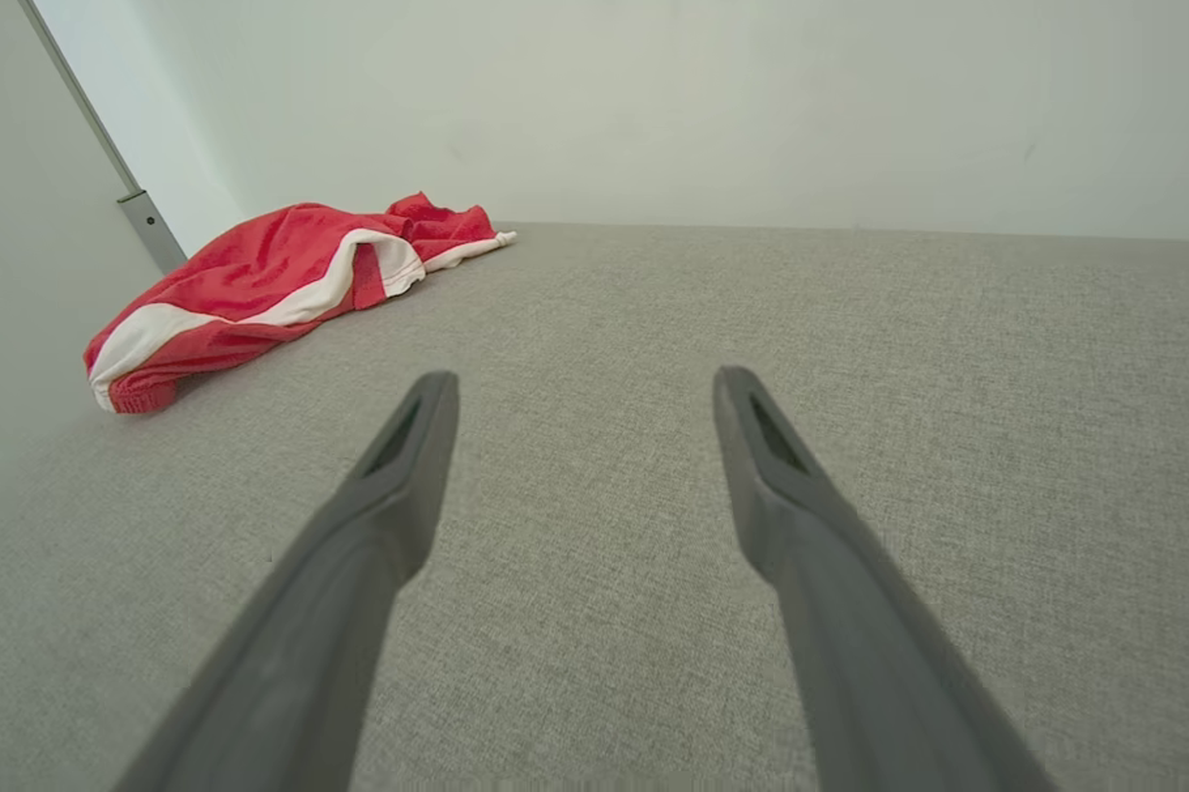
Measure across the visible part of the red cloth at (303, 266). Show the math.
Actual size ≈ 26.3 cm
Opposite edges: (87, 370), (432, 205)
Size in pixels = √((432 - 87)² + (370 - 205)²) = 382 px
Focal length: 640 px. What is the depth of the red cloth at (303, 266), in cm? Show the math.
Distance from the camera = focal length × actual size / size in pixels = 640 × 26.3 / 382 = 44.1 cm
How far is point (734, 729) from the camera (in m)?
0.16
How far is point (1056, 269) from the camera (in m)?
0.30
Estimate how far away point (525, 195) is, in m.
0.74
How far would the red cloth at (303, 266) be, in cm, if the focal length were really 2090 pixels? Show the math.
Distance from the camera = focal length × actual size / size in pixels = 2090 × 26.3 / 382 = 143.9 cm
